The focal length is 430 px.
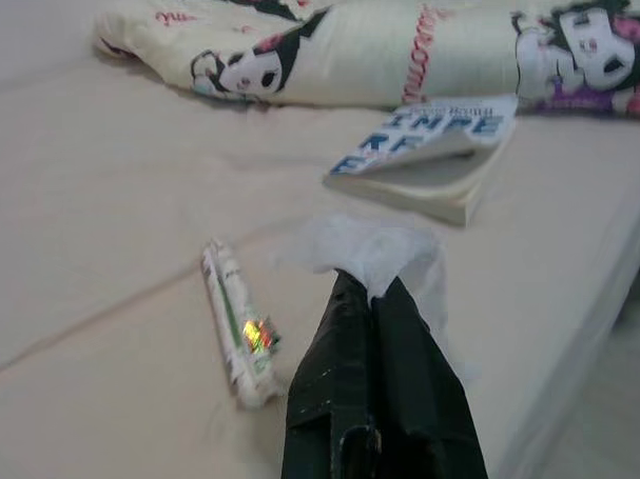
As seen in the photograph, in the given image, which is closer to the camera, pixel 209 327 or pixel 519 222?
pixel 209 327

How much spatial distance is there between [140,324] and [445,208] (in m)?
0.263

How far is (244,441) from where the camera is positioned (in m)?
0.230

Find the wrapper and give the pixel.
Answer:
(381, 254)

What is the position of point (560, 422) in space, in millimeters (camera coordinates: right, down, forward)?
(161, 123, 286)

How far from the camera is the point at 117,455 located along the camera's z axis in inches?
8.86

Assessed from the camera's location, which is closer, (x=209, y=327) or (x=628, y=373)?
(x=209, y=327)

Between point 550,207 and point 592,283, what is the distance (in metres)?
0.091

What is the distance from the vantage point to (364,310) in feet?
0.256

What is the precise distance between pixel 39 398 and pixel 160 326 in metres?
0.079

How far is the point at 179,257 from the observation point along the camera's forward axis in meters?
0.347

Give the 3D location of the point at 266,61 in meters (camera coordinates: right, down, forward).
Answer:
(-0.066, -0.220, 0.530)

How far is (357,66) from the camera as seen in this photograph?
0.526m

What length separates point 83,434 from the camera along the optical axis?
0.768ft

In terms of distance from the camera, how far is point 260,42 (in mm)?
544

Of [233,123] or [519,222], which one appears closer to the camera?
[519,222]

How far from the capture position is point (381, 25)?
521mm

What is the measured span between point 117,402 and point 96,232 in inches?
7.21
